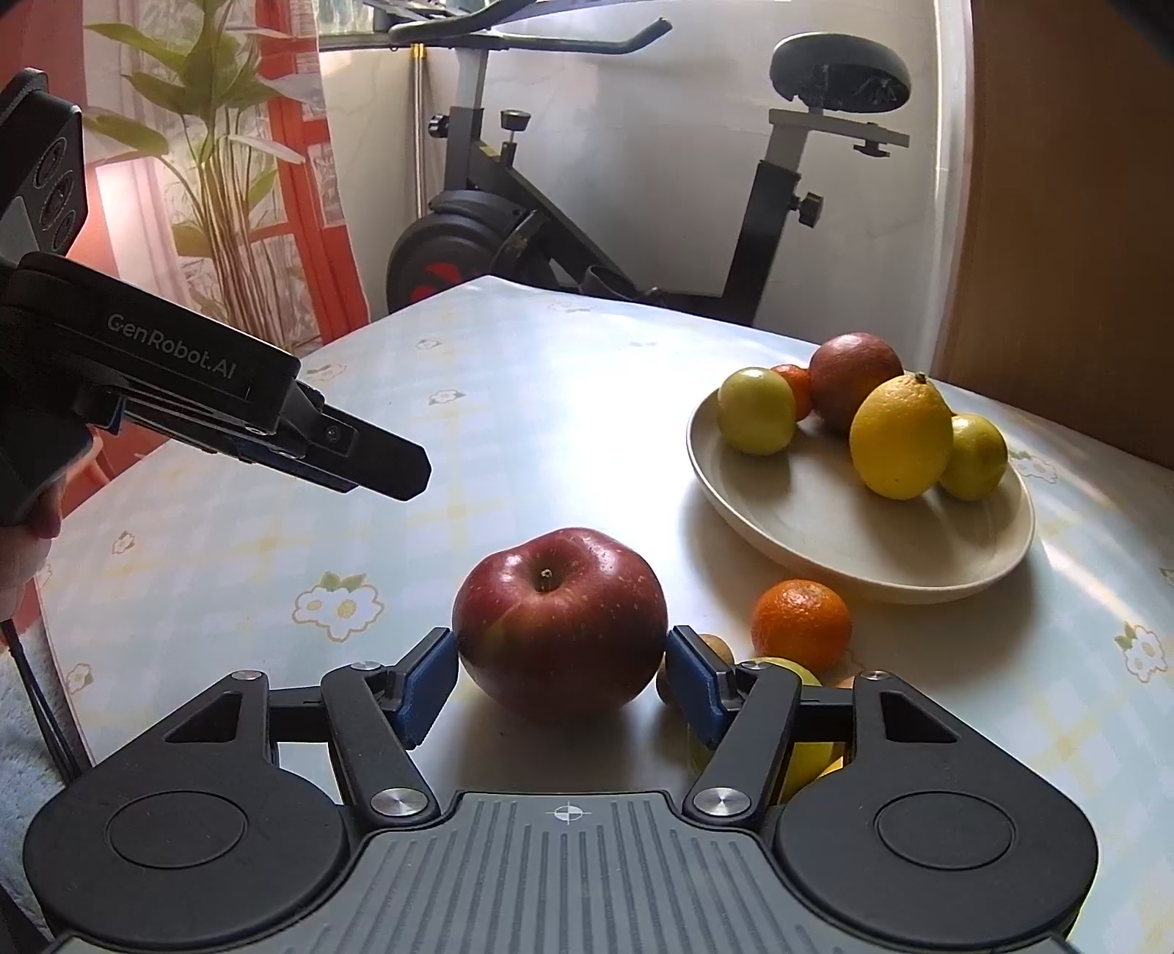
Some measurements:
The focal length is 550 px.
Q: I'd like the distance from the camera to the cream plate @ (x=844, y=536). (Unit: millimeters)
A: 237 millimeters.
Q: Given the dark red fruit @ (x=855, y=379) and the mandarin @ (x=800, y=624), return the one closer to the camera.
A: The mandarin.
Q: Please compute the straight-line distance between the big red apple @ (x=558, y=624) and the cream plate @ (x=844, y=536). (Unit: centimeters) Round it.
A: 18 centimeters.
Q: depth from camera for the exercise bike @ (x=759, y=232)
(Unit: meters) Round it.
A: 0.69 meters.
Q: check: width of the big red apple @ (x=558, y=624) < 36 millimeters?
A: No.
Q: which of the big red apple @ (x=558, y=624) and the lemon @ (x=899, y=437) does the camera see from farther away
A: The lemon.
